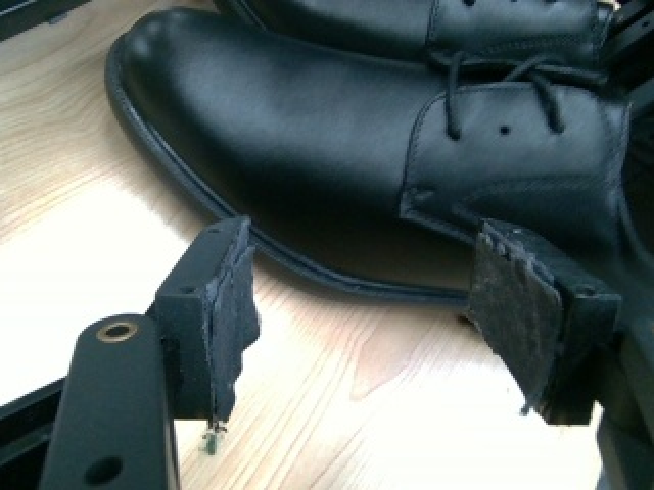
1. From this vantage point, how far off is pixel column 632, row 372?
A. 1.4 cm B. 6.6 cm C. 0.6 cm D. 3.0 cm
B
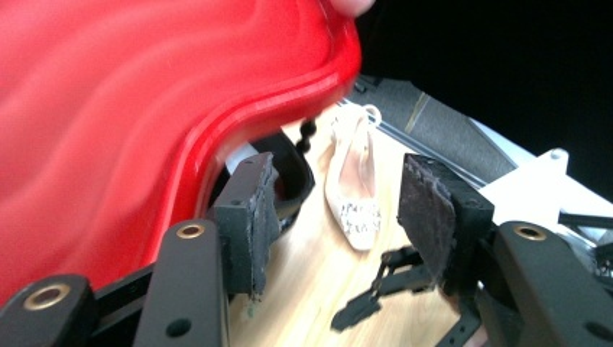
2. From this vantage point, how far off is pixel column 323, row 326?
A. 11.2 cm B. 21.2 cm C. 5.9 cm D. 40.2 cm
D
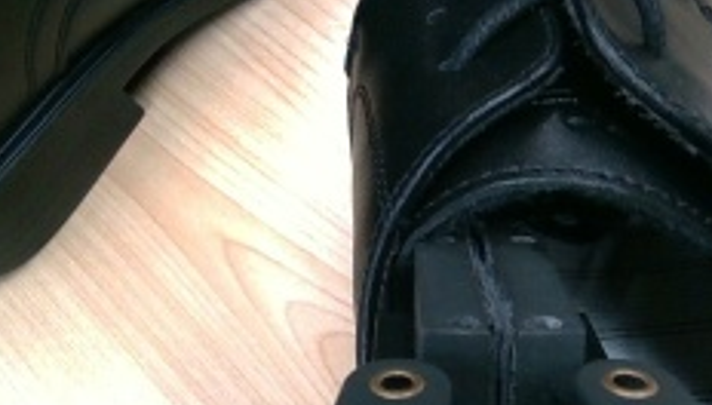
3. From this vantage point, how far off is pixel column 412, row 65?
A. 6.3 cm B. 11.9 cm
B
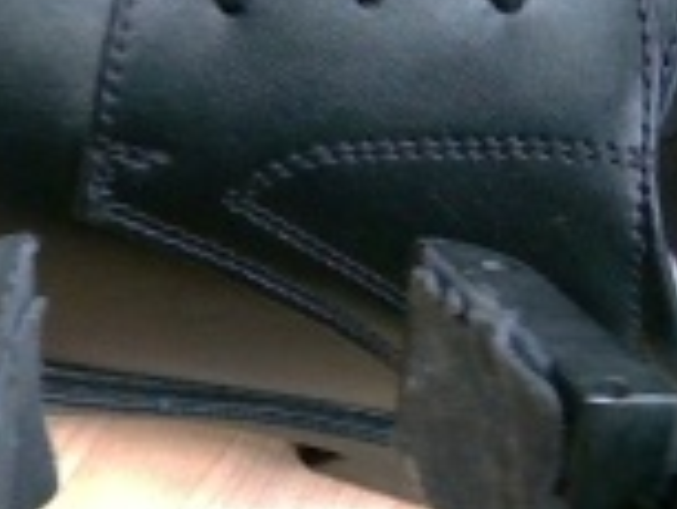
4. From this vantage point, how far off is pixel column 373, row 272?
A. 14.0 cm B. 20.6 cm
A
